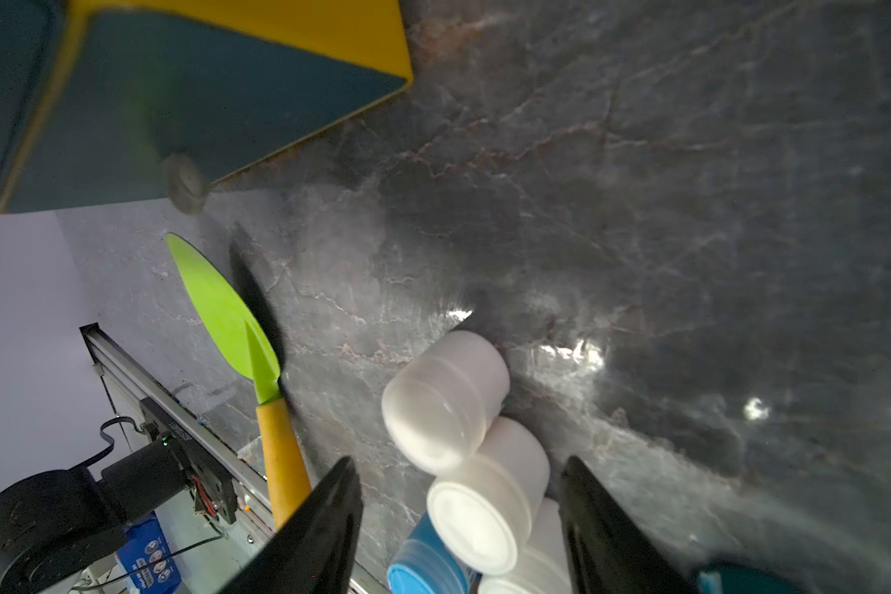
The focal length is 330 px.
- the white can at (540, 572) side relative to gripper (left/right): Right.
- sideways offset of the white jar at (484, 500) from fingertips: 0.9 cm right.
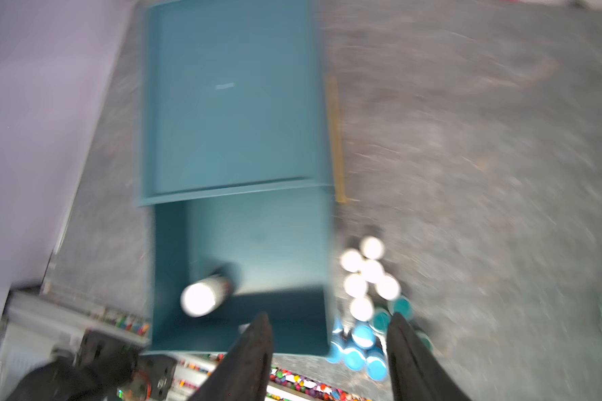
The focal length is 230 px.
- the top drawer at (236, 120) side relative to gripper (left/right): Left.
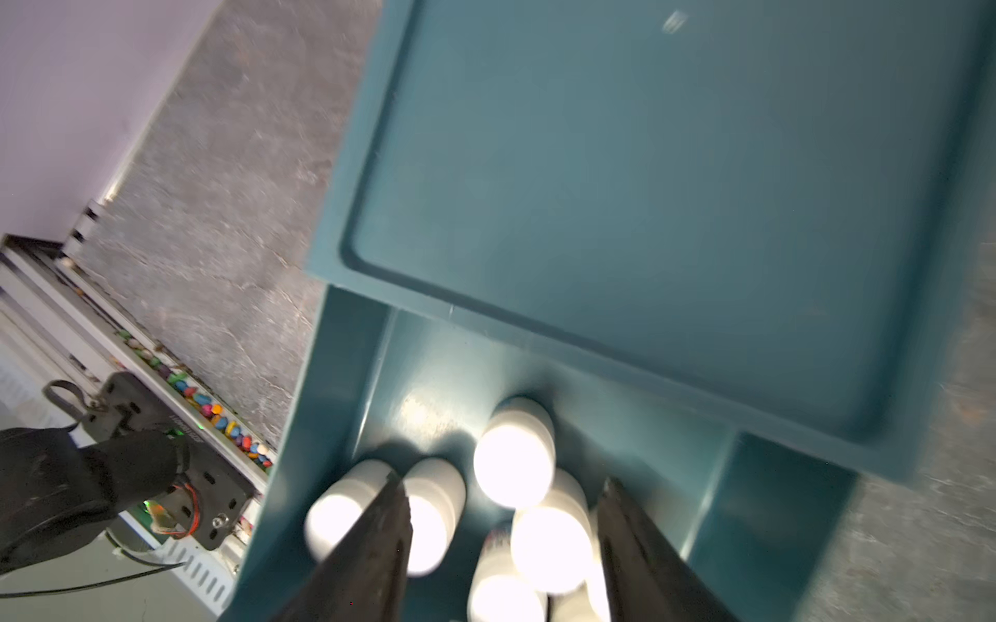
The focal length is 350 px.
- the white can at (433, 482) side relative to gripper (left/right): Left.
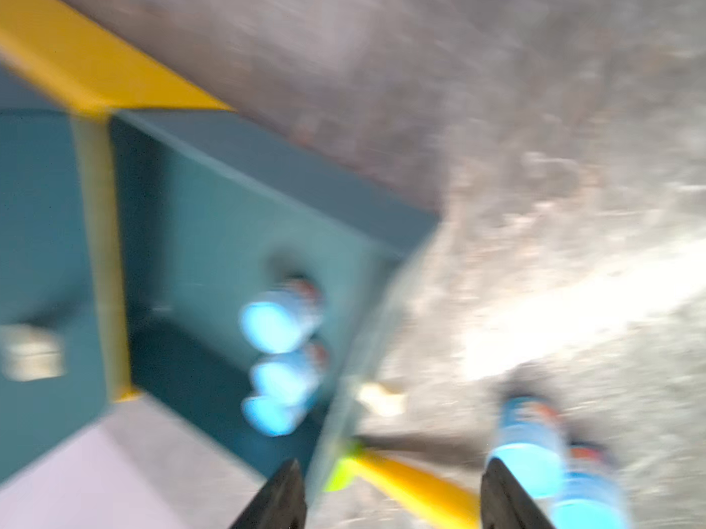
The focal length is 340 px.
- the light blue paint can at (531, 439) side relative to gripper (left/right): Right.
